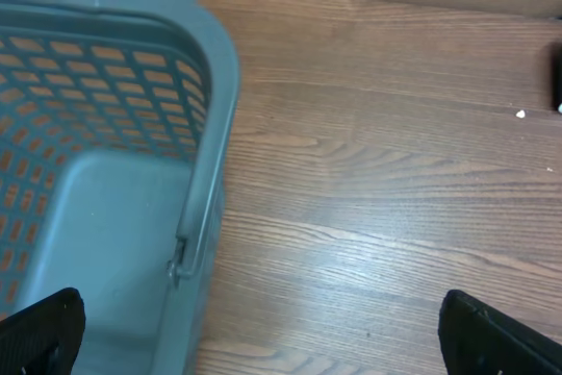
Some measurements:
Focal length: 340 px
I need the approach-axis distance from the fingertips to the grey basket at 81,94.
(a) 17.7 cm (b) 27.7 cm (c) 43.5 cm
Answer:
(b)
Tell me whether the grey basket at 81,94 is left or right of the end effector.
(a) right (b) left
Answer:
(b)
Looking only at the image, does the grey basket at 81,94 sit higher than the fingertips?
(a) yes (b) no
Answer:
(a)
